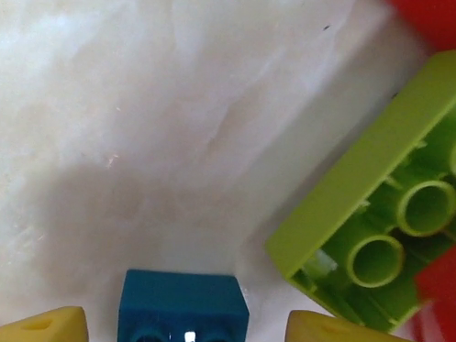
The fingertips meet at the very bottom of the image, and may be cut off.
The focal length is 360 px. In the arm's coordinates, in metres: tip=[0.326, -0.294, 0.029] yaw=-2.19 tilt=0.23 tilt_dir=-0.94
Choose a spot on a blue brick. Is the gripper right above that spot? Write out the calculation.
Blue brick: pixel (182, 331)
Spot straight below the gripper: (186, 327)
Offset right in the image ~ -0.002 m
Offset up in the image ~ 0.003 m
Image right, in the arm's axes = (cos(yaw), sin(yaw)) = (cos(-2.19), sin(-2.19)) = (-0.580, -0.814)
Image up, in the arm's axes = (-sin(yaw), cos(yaw)) = (0.814, -0.580)
Move = offset right * image right + offset up * image up = -0.002 * (-0.580, -0.814) + 0.003 * (0.814, -0.580) = (0.004, 0.000) m
New position = tip + move = (0.326, -0.294) + (0.004, 0.000) = (0.330, -0.294) m
Distance to move = sqrt(0.004**2 + 0.000**2) = 0.004 m
Lined up (within 0.02 m)? 0.004 < 0.02, so yes
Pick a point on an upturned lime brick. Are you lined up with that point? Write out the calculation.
Upturned lime brick: pixel (383, 221)
Spot straight below the gripper: (186, 327)
Offset right in the image ~ 0.044 m
Offset up in the image ~ 0.030 m
Image right, in the arm's axes = (cos(yaw), sin(yaw)) = (cos(-2.19), sin(-2.19)) = (-0.580, -0.814)
Image up, in the arm's axes = (-sin(yaw), cos(yaw)) = (0.814, -0.580)
Move = offset right * image right + offset up * image up = 0.044 * (-0.580, -0.814) + 0.030 * (0.814, -0.580) = (-0.001, -0.053) m
New position = tip + move = (0.326, -0.294) + (-0.001, -0.053) = (0.325, -0.347) m
Distance to move = sqrt((-0.001)**2 + (-0.053)**2) = 0.053 m
Lined up (within 0.02 m)? 0.053 >= 0.02, so no
